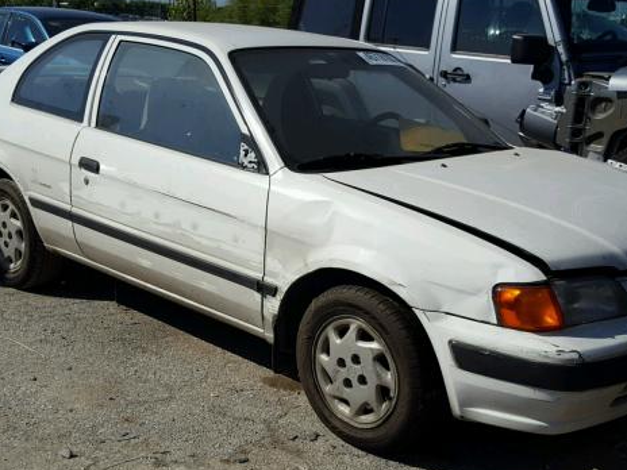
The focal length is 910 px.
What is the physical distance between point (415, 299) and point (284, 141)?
1.01 meters

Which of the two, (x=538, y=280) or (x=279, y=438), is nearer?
(x=538, y=280)

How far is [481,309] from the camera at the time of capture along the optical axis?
3059 mm

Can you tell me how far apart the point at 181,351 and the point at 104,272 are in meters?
0.58

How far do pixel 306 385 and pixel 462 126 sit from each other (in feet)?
5.29

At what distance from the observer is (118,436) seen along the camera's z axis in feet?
11.8

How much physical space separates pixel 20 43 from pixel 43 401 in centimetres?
823

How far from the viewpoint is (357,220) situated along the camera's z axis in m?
3.38

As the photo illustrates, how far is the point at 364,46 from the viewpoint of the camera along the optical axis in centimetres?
475

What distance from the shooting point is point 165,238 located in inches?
161

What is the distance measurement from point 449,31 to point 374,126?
377 cm

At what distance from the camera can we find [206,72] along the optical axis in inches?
163

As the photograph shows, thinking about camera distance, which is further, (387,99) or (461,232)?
(387,99)

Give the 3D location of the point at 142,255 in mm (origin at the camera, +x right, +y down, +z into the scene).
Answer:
(-791, 97, 4231)

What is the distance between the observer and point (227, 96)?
3.97 meters

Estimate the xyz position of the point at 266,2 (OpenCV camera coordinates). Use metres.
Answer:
(-1.40, -7.03, 27.41)

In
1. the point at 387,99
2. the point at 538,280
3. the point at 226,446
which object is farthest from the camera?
the point at 387,99

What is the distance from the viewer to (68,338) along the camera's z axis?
15.1 ft

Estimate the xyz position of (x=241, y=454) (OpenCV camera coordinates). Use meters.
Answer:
(-0.27, 0.84, 3.48)

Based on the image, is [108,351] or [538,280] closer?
[538,280]

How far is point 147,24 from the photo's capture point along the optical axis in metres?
4.66

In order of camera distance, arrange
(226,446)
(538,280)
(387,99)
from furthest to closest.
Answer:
1. (387,99)
2. (226,446)
3. (538,280)

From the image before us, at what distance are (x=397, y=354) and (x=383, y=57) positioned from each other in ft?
6.51
